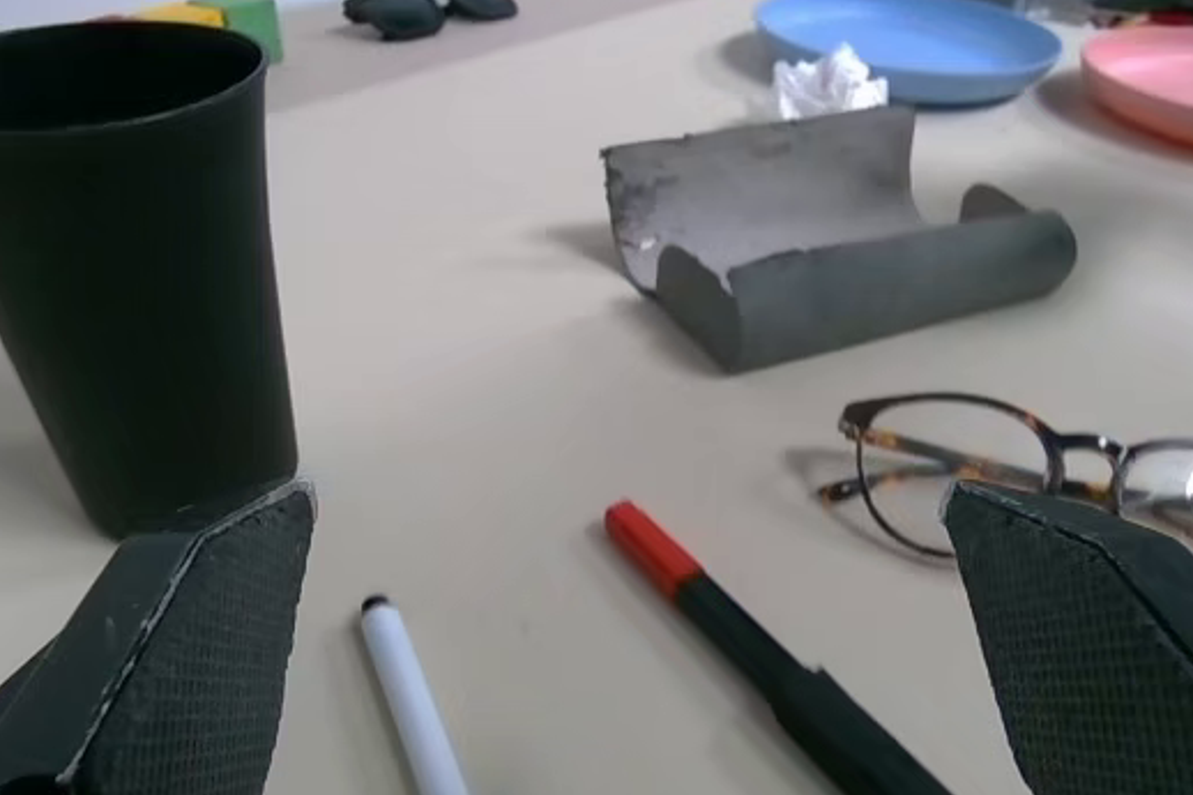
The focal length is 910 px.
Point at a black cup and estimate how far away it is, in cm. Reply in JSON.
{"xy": [155, 335], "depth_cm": 20.4}
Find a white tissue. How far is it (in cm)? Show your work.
Location: (825, 86)
Endpoints: (778, 92), (868, 73)
Size in pixels = sqrt((868 - 778)^2 + (92 - 73)^2) = 92 px
Real size: about 5.0 cm
Distance = focal length * real size / size in pixels = 910 * 5.0 / 92 = 49.5 cm
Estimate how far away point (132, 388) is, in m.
0.210
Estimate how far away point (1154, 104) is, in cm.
49.6
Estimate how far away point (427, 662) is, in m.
0.214
